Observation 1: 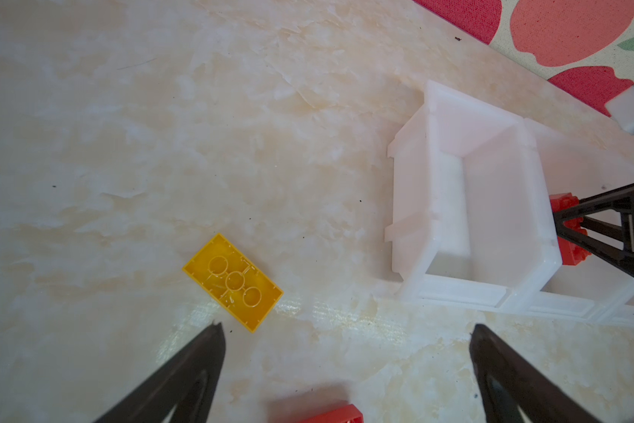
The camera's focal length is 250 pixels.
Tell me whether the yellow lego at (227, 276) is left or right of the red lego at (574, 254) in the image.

Left

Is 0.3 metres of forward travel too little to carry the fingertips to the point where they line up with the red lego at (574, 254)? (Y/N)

N

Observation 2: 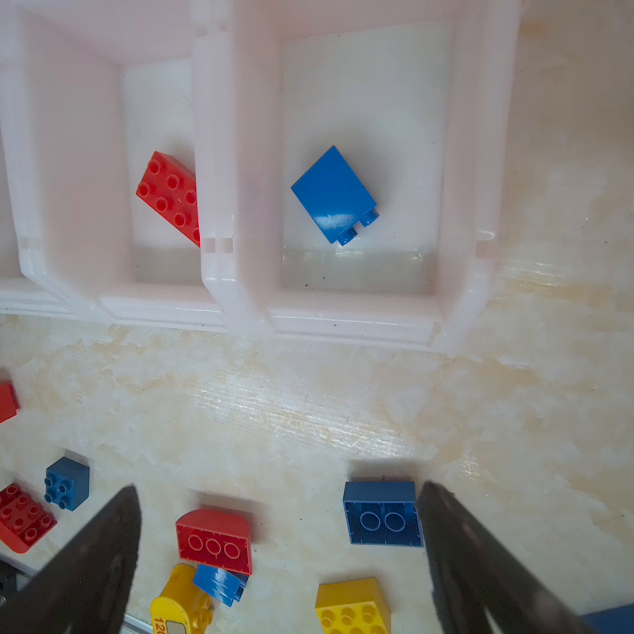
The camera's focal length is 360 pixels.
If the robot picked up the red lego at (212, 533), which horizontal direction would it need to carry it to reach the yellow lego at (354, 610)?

Right

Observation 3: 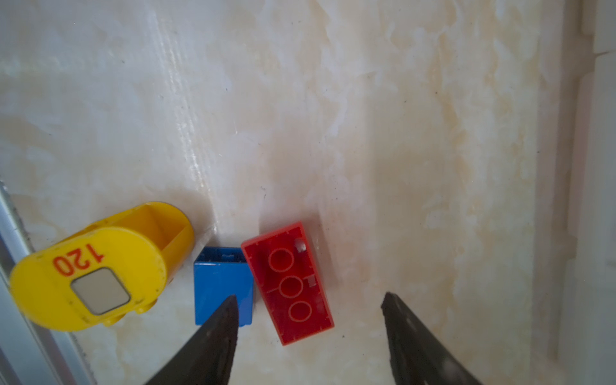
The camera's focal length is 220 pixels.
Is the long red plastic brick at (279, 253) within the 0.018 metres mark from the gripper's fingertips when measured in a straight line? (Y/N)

N

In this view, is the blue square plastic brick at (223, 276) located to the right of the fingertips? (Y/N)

N

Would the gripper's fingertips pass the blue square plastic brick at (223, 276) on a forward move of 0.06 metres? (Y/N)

Y

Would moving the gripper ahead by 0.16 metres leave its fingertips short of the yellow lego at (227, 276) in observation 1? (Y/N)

N

